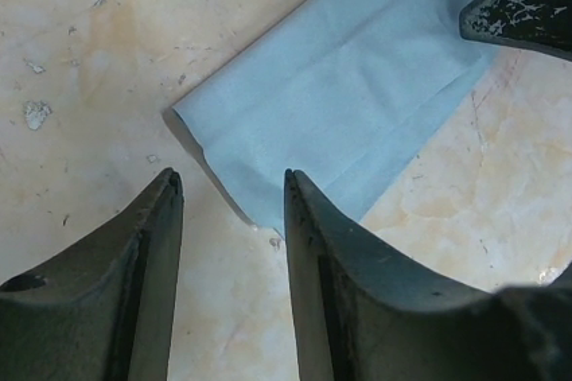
<question>How far do the fingertips need to slide left or right to match up with the light-blue cloth at x=345, y=89?</question>
<answer>To be in line with the light-blue cloth at x=345, y=89, the fingertips should slide 4.1 cm right.</answer>
<question>how much further forward from fingertips to the light-blue cloth at x=345, y=89</question>
<answer>For the fingertips to be even with the light-blue cloth at x=345, y=89, the arm must advance 5.3 cm.</answer>
